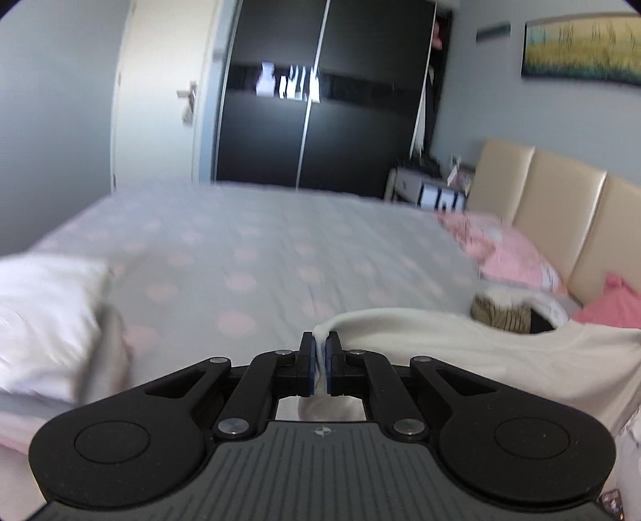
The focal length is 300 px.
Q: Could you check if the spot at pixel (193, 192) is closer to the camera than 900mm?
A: No.
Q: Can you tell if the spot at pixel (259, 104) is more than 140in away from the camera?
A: No.
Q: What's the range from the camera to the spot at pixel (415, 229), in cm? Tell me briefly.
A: In camera coordinates, the spot at pixel (415, 229) has a depth of 129.2cm.
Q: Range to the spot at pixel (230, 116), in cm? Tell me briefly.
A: Looking through the camera, the spot at pixel (230, 116) is about 213.8cm away.
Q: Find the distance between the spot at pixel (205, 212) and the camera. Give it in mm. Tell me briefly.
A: The spot at pixel (205, 212) has a depth from the camera of 1056mm.
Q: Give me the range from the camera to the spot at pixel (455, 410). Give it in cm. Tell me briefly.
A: Relative to the camera, the spot at pixel (455, 410) sits at a depth of 6.2cm.
